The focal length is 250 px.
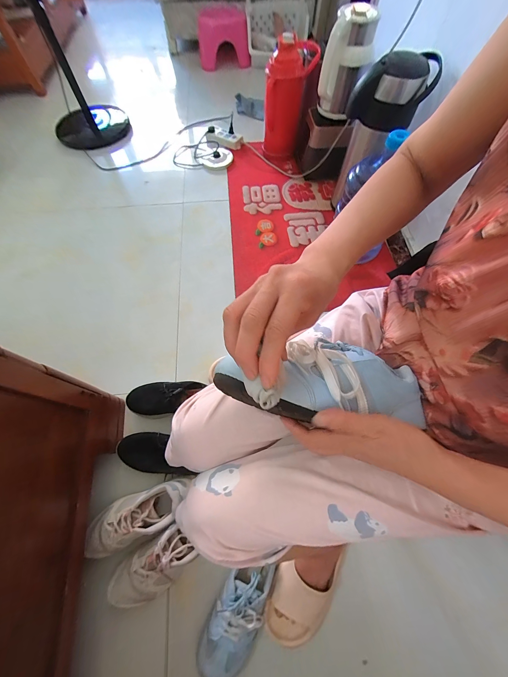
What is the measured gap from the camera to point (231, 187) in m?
1.116

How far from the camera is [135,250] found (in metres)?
0.934

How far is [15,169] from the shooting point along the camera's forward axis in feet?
3.553

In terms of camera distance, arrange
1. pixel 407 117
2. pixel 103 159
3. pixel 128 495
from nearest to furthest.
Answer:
pixel 128 495 → pixel 407 117 → pixel 103 159

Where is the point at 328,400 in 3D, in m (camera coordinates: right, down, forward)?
(0.073, 0.061, 0.248)

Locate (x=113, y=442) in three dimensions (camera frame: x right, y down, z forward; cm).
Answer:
(-34.9, 26.0, 63.4)

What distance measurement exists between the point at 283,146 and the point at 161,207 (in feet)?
2.019

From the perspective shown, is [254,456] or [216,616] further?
[216,616]

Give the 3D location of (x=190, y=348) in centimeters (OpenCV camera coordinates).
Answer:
(-19.9, 3.0, 79.4)

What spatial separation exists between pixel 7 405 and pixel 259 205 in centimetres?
101.1

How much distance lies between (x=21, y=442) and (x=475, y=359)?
2.570 feet

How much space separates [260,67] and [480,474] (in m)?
2.290

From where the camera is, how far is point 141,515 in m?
0.535

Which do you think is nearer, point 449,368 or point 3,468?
point 449,368

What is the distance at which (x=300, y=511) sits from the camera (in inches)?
10.81

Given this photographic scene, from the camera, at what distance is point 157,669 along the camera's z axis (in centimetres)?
51.3

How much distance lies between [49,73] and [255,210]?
1.109 meters

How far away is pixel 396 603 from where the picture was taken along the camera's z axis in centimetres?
61.8

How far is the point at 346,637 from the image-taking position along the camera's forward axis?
58.5cm

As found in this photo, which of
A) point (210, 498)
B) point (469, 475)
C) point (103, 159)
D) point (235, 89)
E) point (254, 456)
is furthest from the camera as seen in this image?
point (235, 89)

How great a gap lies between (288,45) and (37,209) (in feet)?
3.660

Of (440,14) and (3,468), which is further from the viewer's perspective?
(440,14)

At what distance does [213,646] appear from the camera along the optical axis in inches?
18.88
